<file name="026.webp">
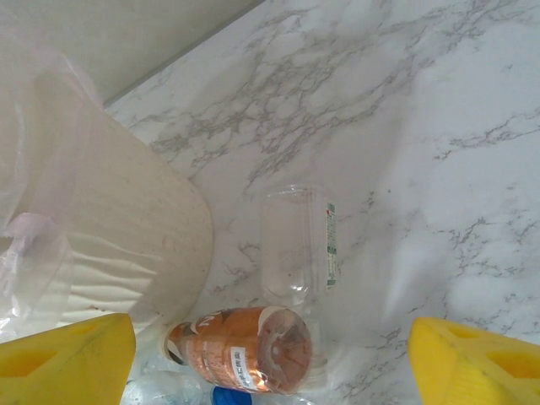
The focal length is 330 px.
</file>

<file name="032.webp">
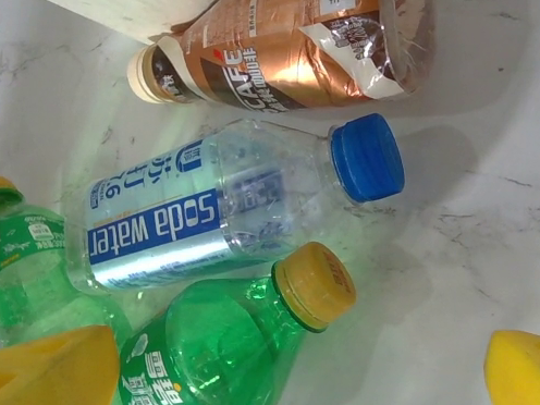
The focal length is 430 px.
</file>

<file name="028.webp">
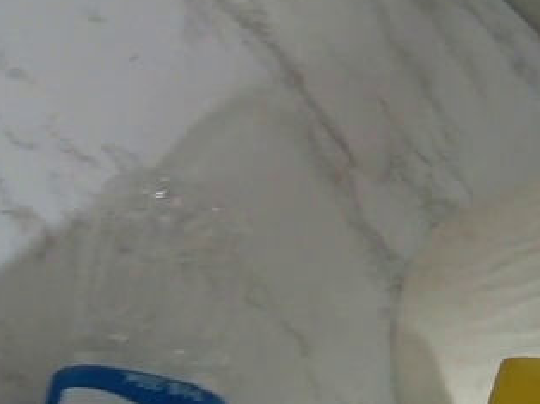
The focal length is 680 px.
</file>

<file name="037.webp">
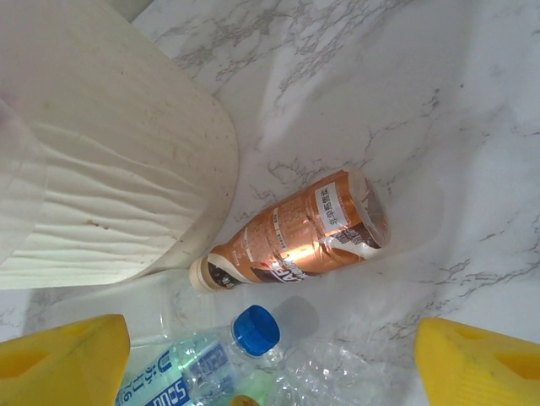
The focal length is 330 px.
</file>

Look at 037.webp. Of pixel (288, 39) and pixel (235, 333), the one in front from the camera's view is pixel (235, 333).
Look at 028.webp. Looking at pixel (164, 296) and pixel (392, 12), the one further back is pixel (392, 12).
